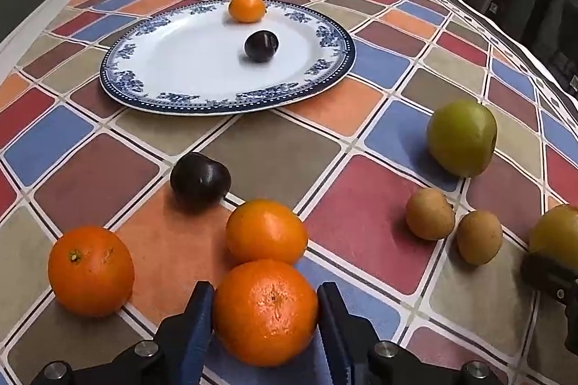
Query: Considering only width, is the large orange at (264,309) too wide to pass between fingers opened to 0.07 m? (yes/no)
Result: no
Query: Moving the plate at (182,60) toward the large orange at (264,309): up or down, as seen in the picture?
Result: down
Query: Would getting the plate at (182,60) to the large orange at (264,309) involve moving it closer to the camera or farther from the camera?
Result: closer
